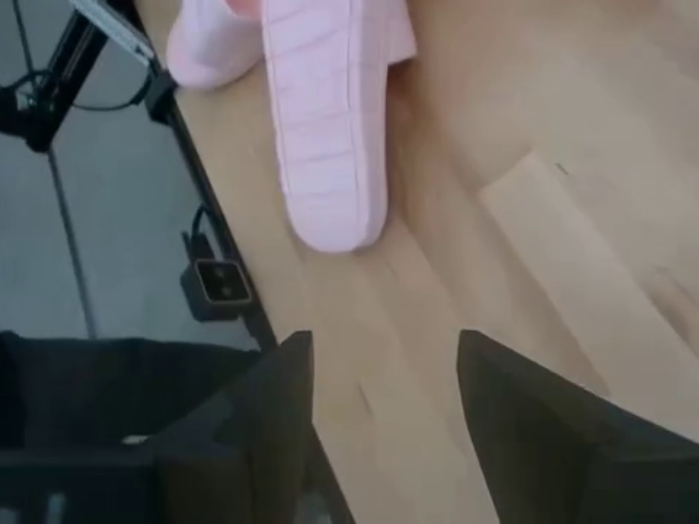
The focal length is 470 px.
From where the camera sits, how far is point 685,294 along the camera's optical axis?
0.232m

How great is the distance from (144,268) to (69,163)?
100.8 cm

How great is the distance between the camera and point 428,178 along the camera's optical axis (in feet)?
1.048

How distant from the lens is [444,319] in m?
0.306

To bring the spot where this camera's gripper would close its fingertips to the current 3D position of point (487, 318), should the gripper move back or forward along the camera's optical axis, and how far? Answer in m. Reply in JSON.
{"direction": "forward", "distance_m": 0.180}

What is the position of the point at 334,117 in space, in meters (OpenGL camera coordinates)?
(-0.010, 0.093, -0.306)

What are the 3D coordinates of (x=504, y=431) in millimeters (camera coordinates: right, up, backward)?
(27, -30, -83)

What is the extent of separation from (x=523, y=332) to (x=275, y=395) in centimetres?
23.4

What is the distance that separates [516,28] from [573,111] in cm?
6.6

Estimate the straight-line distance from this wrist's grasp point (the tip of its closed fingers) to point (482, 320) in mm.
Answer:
197

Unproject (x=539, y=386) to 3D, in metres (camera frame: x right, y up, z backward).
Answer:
(0.031, -0.020, -0.077)

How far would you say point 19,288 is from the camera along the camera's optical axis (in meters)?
2.888

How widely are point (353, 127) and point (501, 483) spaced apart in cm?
25.2

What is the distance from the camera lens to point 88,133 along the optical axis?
2.480m

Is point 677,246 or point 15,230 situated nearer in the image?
point 677,246

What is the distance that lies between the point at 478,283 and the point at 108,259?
2327 millimetres

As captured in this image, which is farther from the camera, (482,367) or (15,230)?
(15,230)

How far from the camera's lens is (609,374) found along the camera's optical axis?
0.249m

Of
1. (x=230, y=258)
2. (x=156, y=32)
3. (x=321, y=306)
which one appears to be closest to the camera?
(x=321, y=306)

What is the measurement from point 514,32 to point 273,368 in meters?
0.286

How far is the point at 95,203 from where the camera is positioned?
2.376m

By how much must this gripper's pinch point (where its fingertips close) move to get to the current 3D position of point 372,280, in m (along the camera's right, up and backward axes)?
(0.007, 0.006, -0.232)

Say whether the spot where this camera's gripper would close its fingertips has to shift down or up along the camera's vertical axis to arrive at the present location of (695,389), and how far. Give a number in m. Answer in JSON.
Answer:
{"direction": "down", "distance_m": 0.042}

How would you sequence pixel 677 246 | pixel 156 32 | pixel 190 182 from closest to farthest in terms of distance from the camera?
pixel 677 246, pixel 190 182, pixel 156 32

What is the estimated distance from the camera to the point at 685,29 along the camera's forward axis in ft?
0.784

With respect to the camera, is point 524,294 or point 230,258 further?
point 230,258

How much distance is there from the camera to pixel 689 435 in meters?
0.227
